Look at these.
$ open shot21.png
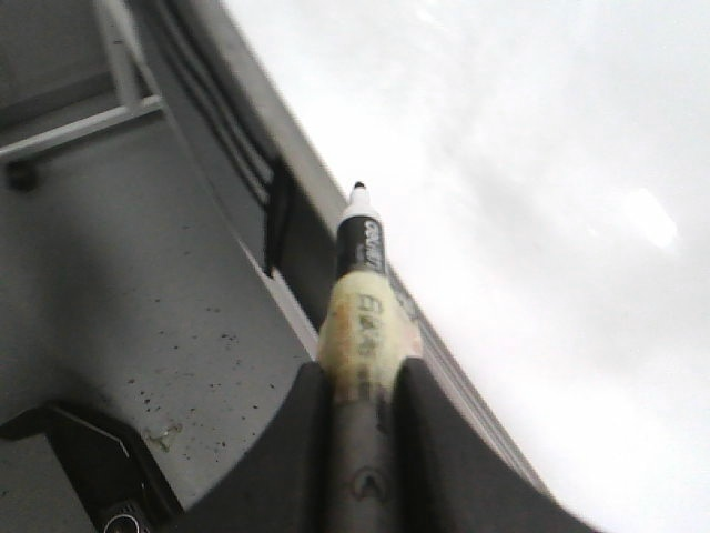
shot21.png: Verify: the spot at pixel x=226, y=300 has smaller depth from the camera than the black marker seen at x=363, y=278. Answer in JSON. {"result": false}
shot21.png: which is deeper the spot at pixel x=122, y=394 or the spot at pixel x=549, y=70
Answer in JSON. {"result": "spot at pixel x=122, y=394"}
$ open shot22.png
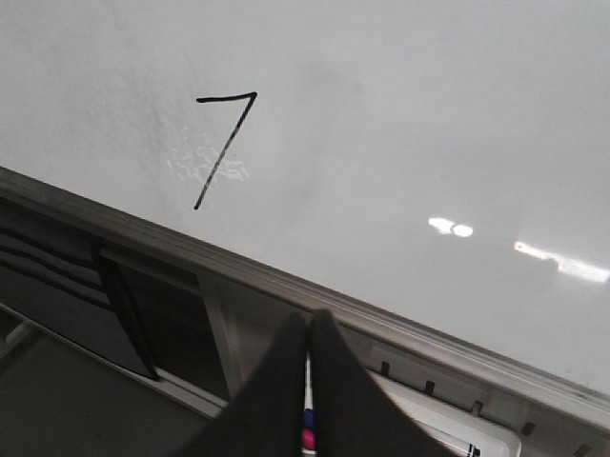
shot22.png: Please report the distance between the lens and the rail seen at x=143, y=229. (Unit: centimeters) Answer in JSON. {"result_cm": 36.6}
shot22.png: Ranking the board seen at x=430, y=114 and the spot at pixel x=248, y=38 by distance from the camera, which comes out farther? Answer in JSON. {"result": "spot at pixel x=248, y=38"}
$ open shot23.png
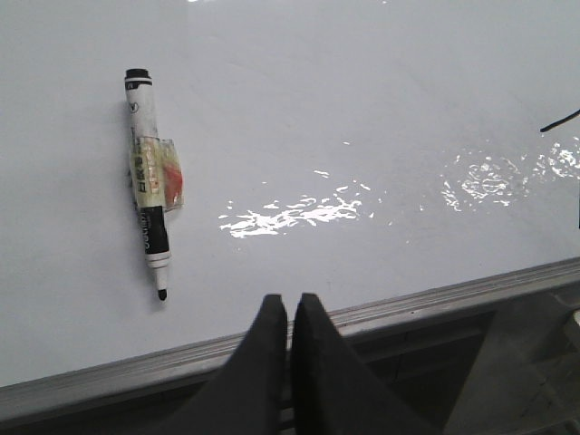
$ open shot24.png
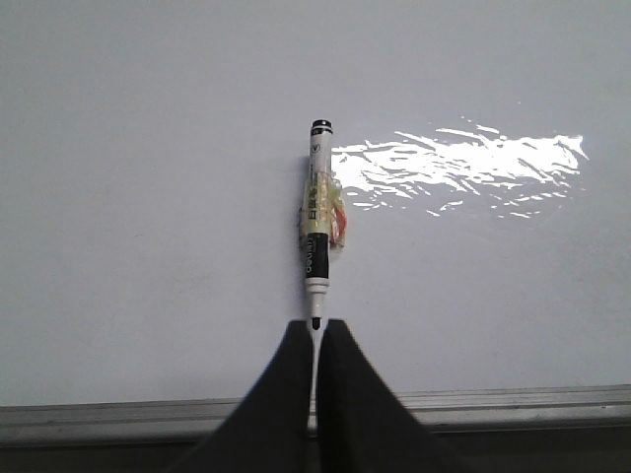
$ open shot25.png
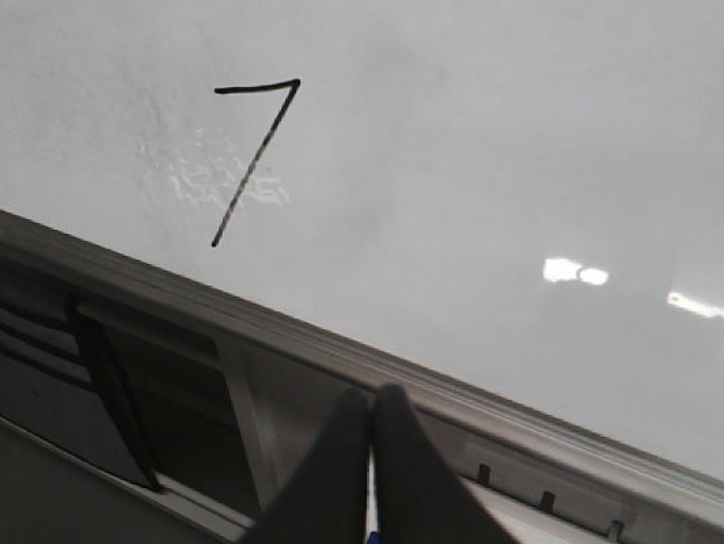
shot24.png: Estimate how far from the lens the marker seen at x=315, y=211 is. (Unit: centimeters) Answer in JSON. {"result_cm": 29.8}
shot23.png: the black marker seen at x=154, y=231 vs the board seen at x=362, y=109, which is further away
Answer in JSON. {"result": "board"}
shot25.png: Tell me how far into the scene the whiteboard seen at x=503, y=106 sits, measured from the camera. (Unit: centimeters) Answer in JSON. {"result_cm": 29.0}
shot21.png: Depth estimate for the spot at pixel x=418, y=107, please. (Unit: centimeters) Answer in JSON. {"result_cm": 27.8}
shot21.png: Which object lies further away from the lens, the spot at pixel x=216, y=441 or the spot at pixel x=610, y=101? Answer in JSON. {"result": "spot at pixel x=216, y=441"}
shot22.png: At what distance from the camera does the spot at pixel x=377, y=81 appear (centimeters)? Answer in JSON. {"result_cm": 29.7}
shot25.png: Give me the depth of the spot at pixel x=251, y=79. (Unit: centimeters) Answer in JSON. {"result_cm": 33.8}
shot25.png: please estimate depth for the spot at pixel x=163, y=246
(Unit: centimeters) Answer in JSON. {"result_cm": 36.3}
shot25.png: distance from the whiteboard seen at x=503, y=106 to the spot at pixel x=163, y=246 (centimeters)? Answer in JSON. {"result_cm": 19.4}
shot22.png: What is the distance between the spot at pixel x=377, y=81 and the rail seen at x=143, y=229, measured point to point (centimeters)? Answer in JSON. {"result_cm": 21.0}
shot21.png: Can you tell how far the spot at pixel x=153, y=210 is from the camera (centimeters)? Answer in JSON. {"result_cm": 121.1}
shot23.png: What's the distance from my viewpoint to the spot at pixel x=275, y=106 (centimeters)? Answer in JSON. {"result_cm": 29.9}
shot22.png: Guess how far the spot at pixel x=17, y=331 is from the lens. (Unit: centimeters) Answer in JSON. {"result_cm": 122.4}
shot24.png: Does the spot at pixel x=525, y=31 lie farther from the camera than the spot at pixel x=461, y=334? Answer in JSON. {"result": true}
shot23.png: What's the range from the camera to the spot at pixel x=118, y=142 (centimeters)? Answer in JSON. {"result_cm": 27.7}
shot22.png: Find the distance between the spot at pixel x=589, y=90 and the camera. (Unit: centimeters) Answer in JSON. {"result_cm": 25.5}
